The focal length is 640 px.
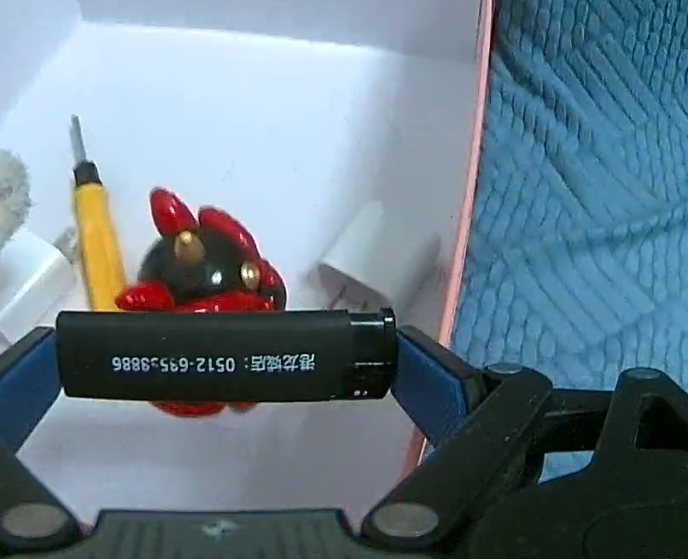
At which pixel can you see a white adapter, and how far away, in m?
(375, 257), 0.331 m

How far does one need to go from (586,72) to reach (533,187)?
8.7 cm

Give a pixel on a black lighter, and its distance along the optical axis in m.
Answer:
(225,363), 0.122 m

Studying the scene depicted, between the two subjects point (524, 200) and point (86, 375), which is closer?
point (86, 375)

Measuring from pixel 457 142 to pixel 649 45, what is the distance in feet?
0.471

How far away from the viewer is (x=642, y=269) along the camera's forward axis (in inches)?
13.08

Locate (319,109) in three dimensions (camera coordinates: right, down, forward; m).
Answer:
(-0.014, -0.108, 0.389)

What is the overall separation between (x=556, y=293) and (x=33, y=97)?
377 millimetres

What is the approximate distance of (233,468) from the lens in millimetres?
278

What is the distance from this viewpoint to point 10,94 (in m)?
0.385

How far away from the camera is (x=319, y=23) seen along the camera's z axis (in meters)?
0.397

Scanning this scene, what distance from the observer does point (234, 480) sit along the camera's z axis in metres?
0.275

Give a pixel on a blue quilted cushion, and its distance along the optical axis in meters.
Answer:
(682, 86), 0.354 meters

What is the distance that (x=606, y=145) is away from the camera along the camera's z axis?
35.9cm

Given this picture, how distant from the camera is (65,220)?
1.152ft

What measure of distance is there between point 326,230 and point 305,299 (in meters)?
0.045

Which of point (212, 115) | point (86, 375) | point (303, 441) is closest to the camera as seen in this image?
point (86, 375)

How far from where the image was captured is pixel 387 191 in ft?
1.172

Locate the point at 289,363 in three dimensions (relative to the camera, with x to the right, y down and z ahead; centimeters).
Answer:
(-1.1, 1.7, 12.5)

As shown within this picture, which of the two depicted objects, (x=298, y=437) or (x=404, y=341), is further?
(x=298, y=437)
